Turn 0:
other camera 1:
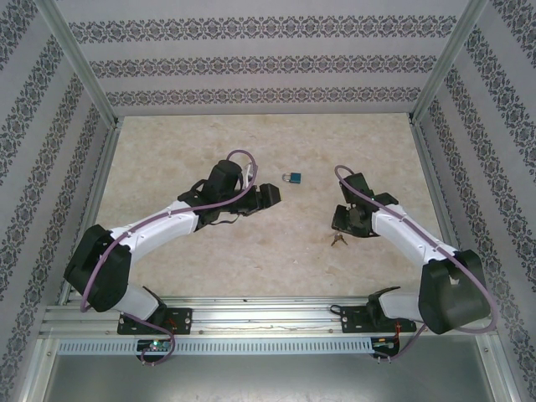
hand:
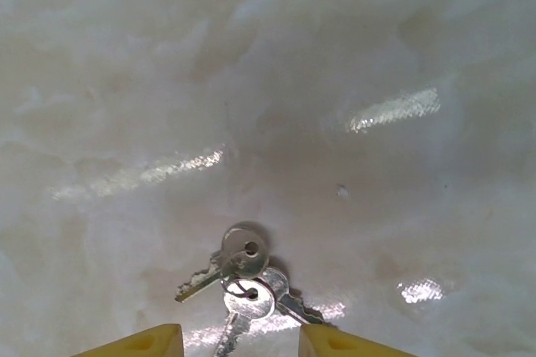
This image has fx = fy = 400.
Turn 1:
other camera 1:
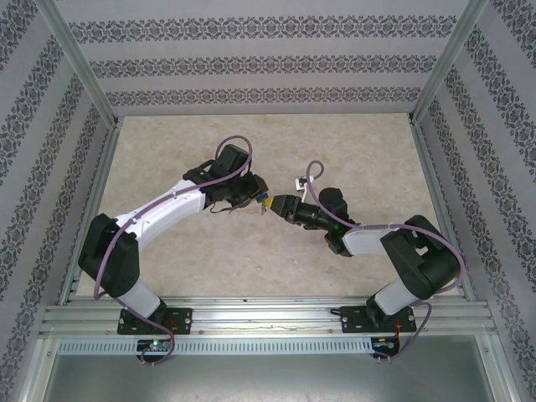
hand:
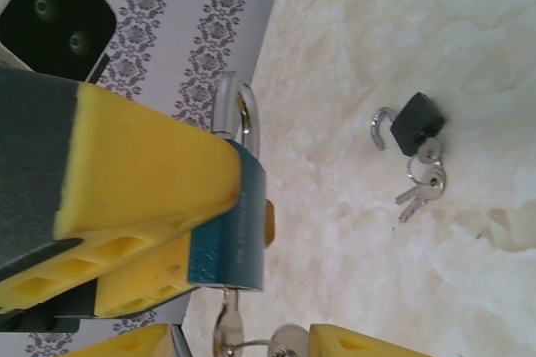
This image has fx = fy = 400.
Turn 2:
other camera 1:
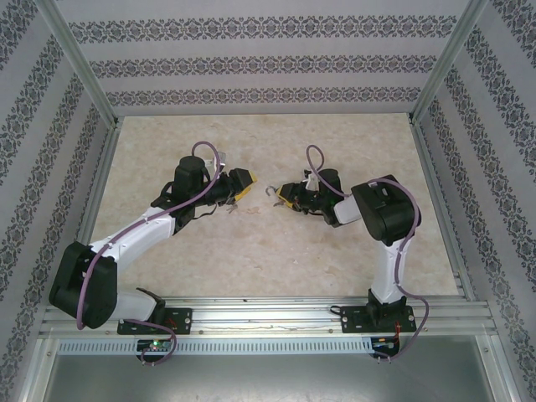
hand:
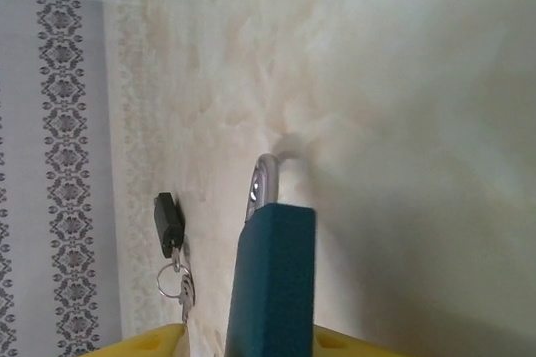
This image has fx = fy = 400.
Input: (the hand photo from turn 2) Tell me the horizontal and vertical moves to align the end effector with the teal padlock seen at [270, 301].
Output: 0.2 inches to the right, then 1.0 inches up
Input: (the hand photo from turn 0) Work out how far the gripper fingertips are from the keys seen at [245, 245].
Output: about 2.2 inches
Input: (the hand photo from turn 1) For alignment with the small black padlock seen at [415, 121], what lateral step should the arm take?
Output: 4.4 inches to the right
